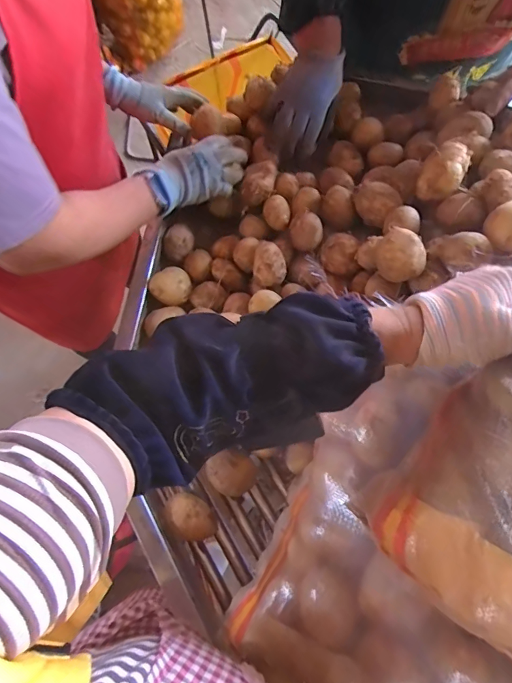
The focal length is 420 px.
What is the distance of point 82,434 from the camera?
252 millimetres

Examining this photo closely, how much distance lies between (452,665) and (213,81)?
153.8cm

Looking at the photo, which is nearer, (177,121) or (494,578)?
(494,578)

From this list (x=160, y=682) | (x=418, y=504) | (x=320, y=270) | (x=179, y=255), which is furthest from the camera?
(x=179, y=255)

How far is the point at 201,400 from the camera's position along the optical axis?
282 mm

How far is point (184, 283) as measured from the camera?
2.101 feet

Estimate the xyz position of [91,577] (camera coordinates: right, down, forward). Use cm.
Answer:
(-9.0, 12.9, 22.9)

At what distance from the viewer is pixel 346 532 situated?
15.28 inches

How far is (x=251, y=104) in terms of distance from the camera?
2.441 feet

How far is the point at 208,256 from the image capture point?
66.2 centimetres

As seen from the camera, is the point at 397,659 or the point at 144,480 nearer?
the point at 144,480

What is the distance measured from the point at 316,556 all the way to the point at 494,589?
0.577 ft

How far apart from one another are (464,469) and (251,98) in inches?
27.52

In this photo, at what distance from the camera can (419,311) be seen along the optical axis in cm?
29.7

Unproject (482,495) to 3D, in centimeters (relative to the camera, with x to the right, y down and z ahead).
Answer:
(15.2, 10.3, 28.1)

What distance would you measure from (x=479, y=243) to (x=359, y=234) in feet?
0.679

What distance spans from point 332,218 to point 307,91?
21.3 centimetres

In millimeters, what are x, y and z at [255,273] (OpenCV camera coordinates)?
(0, -99, 616)

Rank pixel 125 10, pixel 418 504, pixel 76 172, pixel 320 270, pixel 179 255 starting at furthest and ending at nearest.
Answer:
pixel 125 10, pixel 179 255, pixel 320 270, pixel 76 172, pixel 418 504

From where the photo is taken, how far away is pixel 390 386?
437 mm

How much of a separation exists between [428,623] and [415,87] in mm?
861

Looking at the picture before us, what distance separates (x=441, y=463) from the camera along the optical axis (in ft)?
1.029
